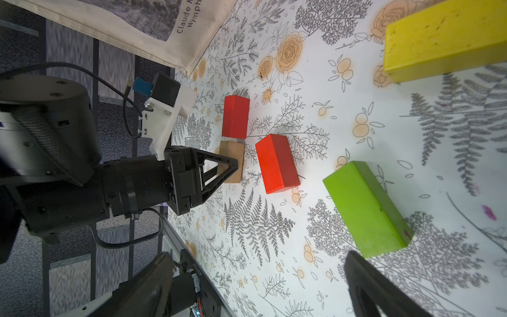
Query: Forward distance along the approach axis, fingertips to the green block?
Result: approx. 37 mm
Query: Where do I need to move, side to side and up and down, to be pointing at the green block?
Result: right: 79 mm and up: 2 mm
